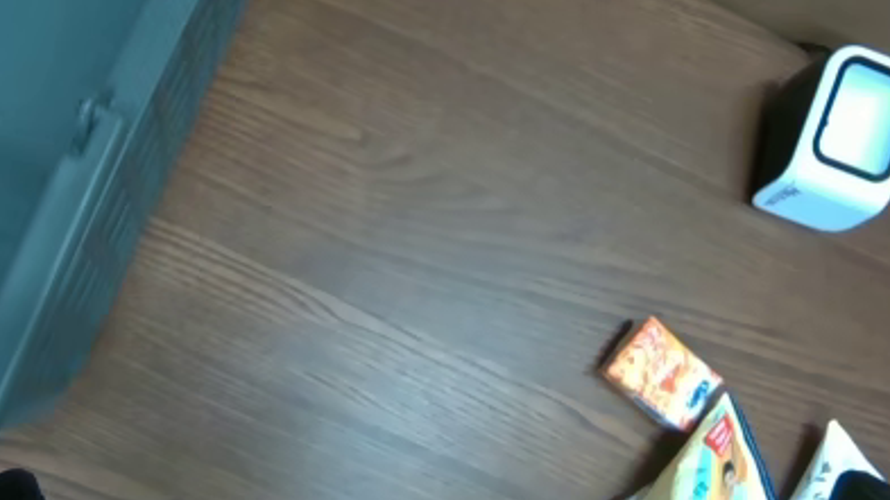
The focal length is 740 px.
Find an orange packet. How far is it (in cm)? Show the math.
Location: (655, 372)
Endpoints: (623, 341), (701, 413)
Size in pixels = sqrt((701 - 623)^2 + (413 - 341)^2) = 106 px
True size: about 7.7 cm
Depth = focal length * true size / size in pixels = 740 * 7.7 / 106 = 53.8 cm
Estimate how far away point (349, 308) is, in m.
0.520
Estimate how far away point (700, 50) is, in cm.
63.0
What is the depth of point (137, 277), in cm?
49.3
